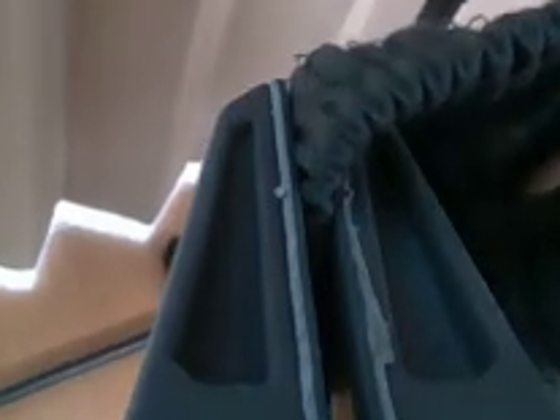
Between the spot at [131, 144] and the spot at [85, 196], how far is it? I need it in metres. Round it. 0.16 m
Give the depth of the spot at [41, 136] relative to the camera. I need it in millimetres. 983 mm
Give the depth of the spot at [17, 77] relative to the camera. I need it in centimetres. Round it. 83 cm
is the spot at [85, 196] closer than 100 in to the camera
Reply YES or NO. YES
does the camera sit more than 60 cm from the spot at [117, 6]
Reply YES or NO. YES
